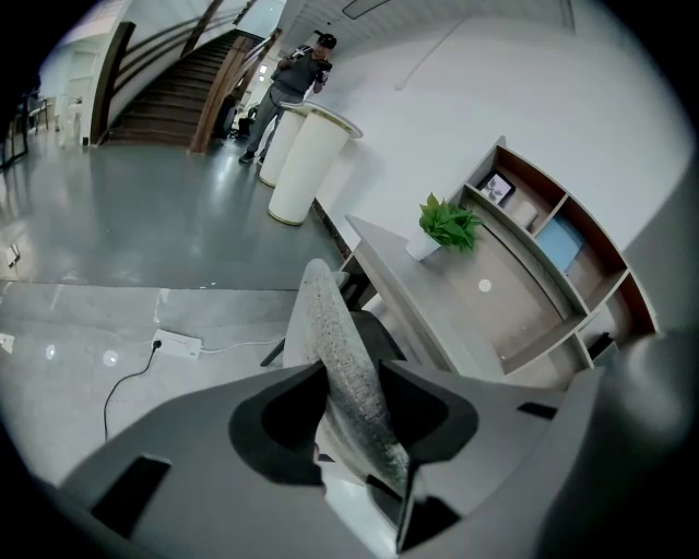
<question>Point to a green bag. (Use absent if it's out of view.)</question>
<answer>absent</answer>
<question>The potted plant near (448, 224) is how far from the spot at pixel (198, 273)? Use millimetres. (Use absent if it's out of view.)</question>
<answer>917 mm</answer>
<question>At which pixel can you see a desk, and how far away, in millimetres? (Use absent if it's out of view.)</question>
<answer>(437, 294), 460 mm</answer>
<question>Check if the spot at pixel (391, 139) is closer to camera than the spot at pixel (446, 218). Return a boolean.</question>
<answer>false</answer>
<question>How far is the spot at pixel (303, 264) to the spot at pixel (340, 155)? Use millimetres.</question>
<answer>1119 mm</answer>
